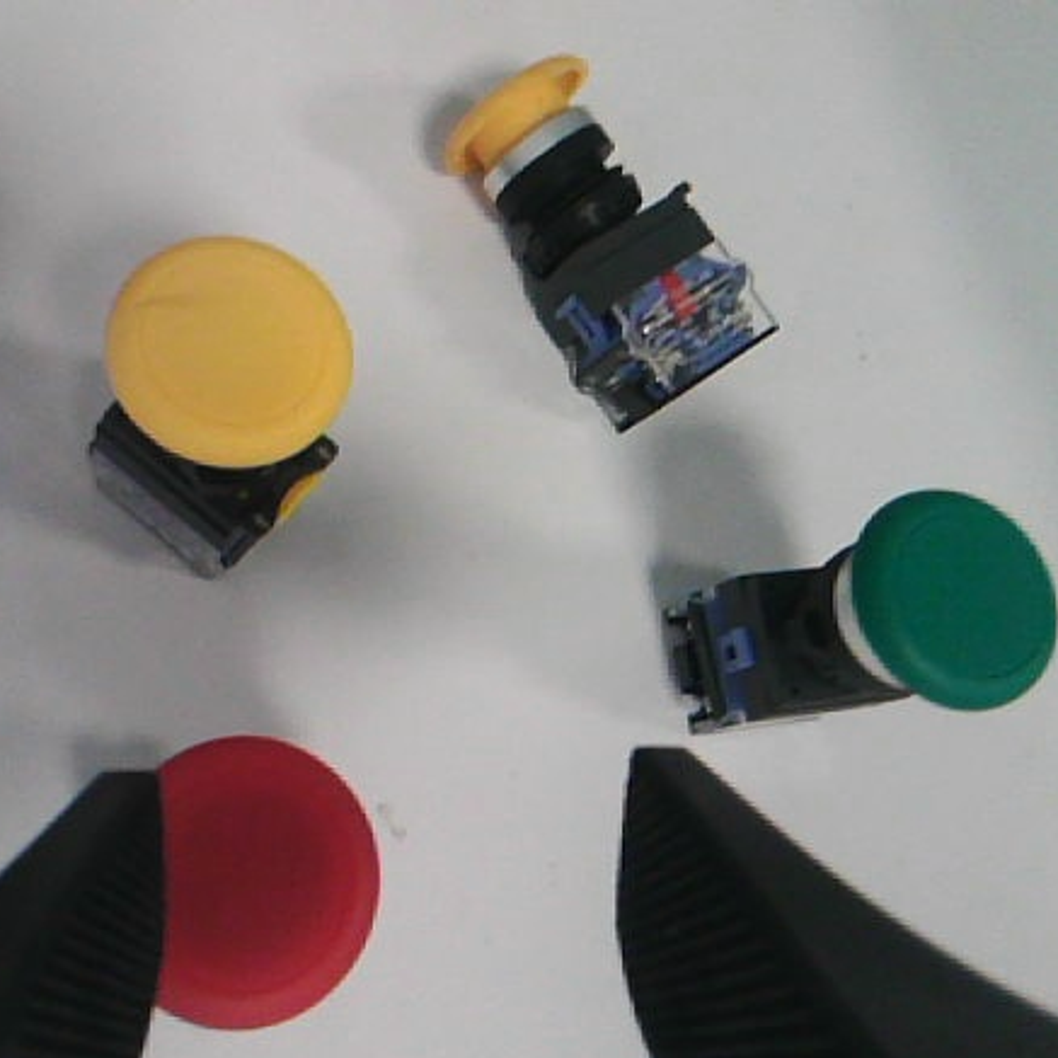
How wide is the green-capped button at [950, 582], so I know how far to open the claw? Report lengths in m. A rough figure will do. Leave out the unit.
0.04

How wide is the yellow button at [228, 340], so I know how far to open the claw? Report lengths in m. A rough figure will do. Leave out the unit.
0.04

In the actual world, the yellow button at [228, 340] is how far from the red button at [272, 853]? Report lengths in m. A rough figure will do. Leave out the unit.
0.08

